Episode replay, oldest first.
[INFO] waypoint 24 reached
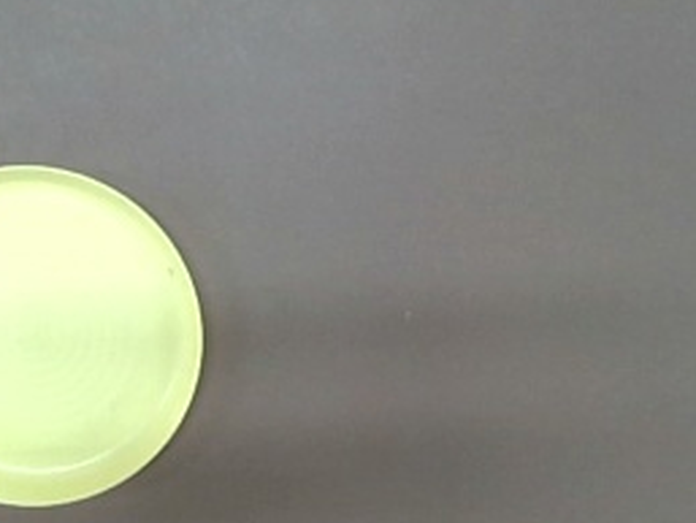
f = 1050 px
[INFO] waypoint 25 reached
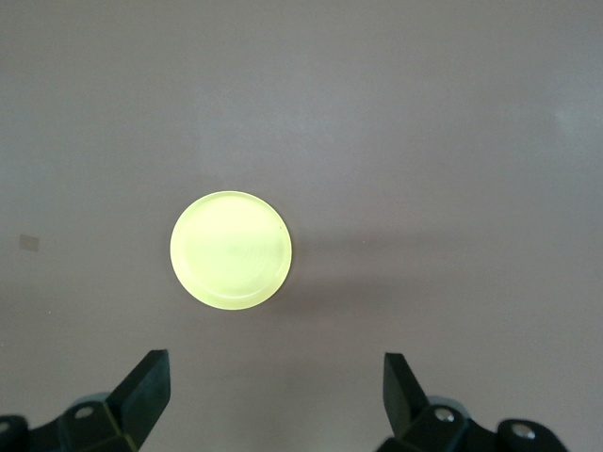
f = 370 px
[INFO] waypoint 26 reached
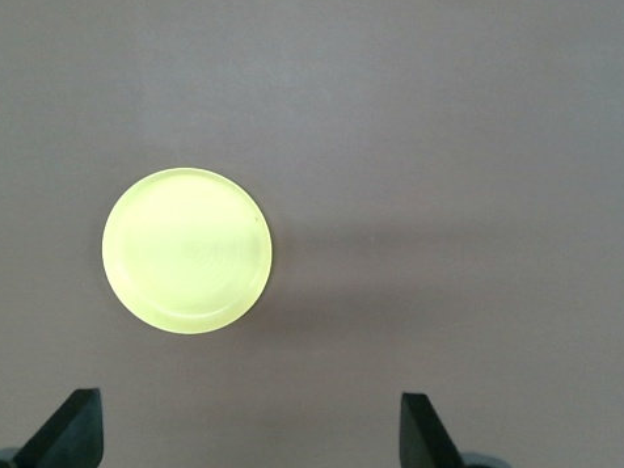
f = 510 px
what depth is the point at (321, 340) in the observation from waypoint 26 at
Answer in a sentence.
The camera is separated from the point at (321, 340) in the observation from waypoint 26 by 59cm.
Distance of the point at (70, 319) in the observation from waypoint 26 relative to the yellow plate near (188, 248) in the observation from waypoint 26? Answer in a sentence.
The distance of the yellow plate near (188, 248) in the observation from waypoint 26 from the point at (70, 319) in the observation from waypoint 26 is about 16cm.
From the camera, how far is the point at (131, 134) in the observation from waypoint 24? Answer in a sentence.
Measured from the camera, the point at (131, 134) in the observation from waypoint 24 is 56cm away.
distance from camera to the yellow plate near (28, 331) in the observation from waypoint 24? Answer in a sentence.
The depth of the yellow plate near (28, 331) in the observation from waypoint 24 is 56cm.
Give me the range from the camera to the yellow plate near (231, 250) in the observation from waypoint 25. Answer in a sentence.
The yellow plate near (231, 250) in the observation from waypoint 25 appears at a camera distance of 57cm.
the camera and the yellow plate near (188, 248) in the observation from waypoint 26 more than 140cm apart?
Nope
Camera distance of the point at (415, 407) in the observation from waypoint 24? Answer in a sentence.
The estimated depth of the point at (415, 407) in the observation from waypoint 24 from the camera is 59cm.
